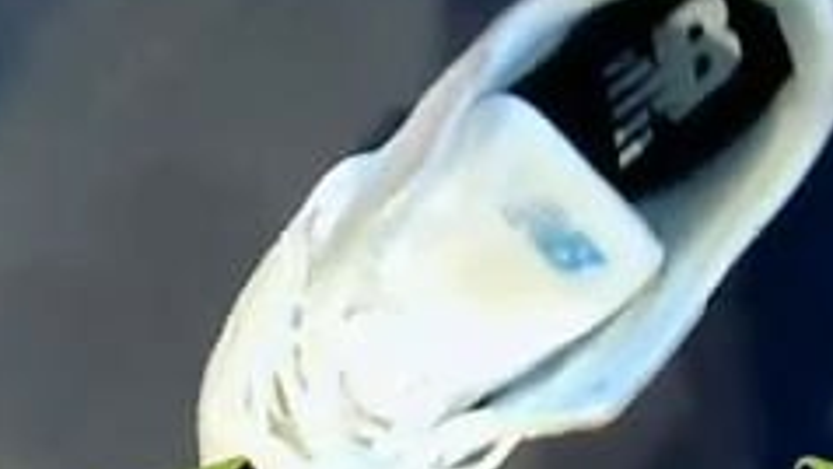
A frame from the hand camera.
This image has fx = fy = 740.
The white tongue — how wide is it in reality? Use a full sentence.
The real-world width of the white tongue is close to 5.3 centimetres.
